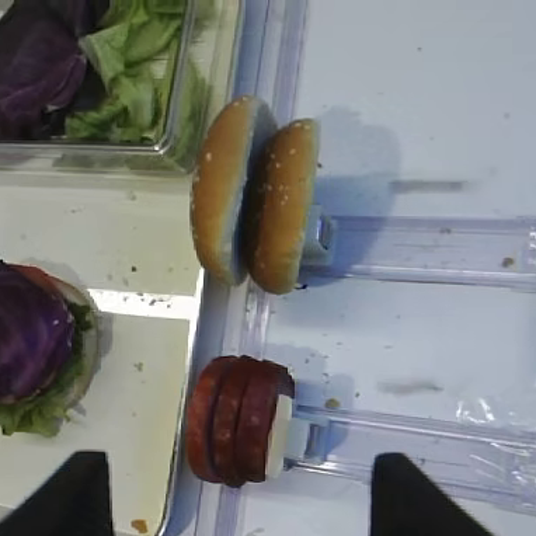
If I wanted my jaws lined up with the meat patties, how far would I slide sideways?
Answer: 0.2 centimeters to the left.
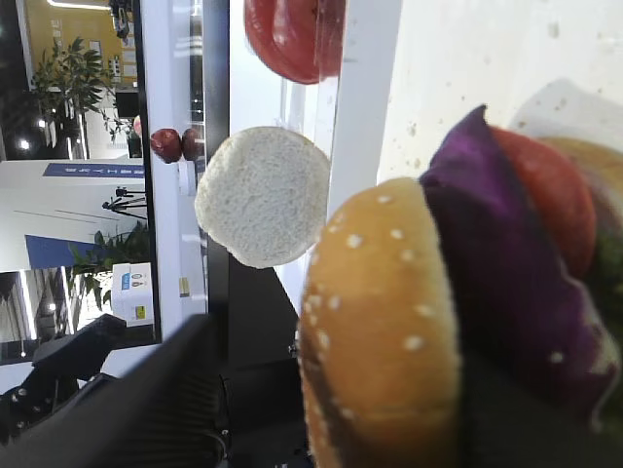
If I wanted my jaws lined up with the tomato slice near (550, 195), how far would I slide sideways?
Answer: 5.5 centimeters to the right.
